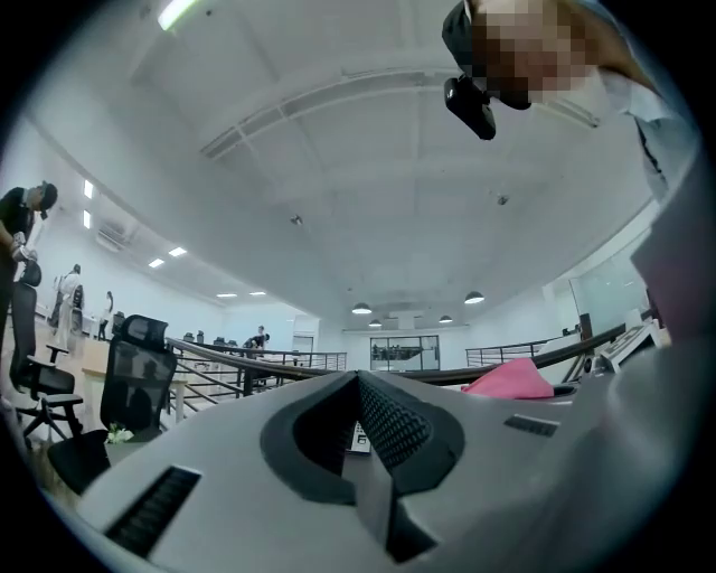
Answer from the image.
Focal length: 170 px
Prompt: Could you estimate how far the spot at (274, 235) is from the camera? Measure in m. Round it. Tell me briefly.
Response: 3.1 m or so.

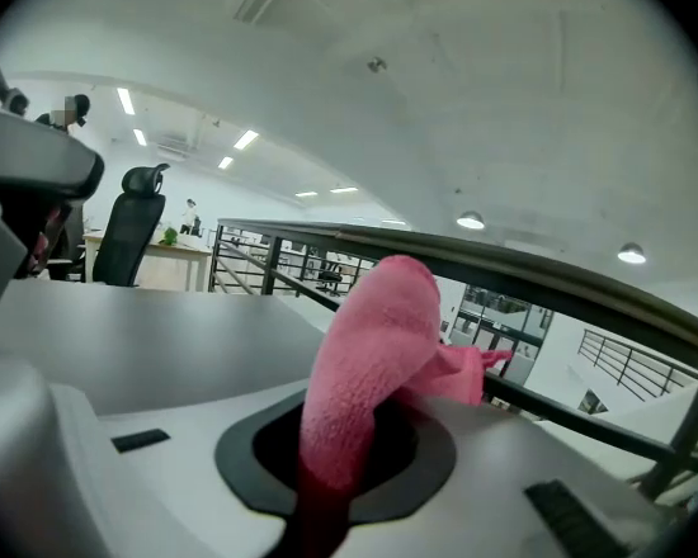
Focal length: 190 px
Prompt: Could you estimate how far the spot at (250, 227) is from the camera? Measure in m. Round it. Tell me briefly.
Response: 1.0 m or so.

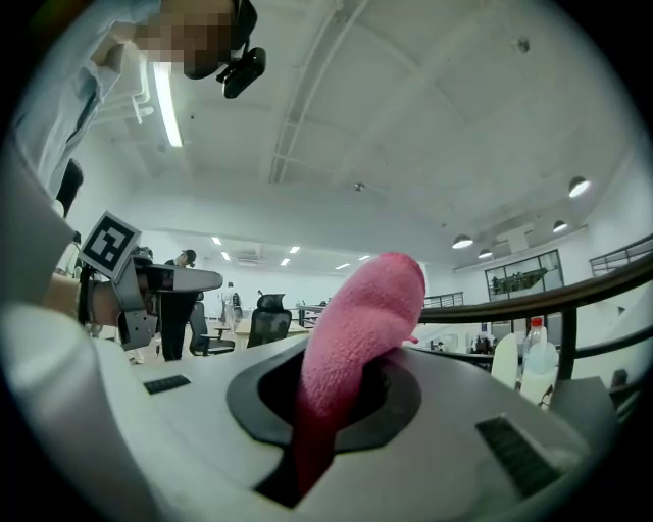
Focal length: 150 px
Prompt: Could you estimate how far the spot at (358, 156) is from the camera? Measure in m. Round it. Tell me briefly.
Response: 2.5 m or so.

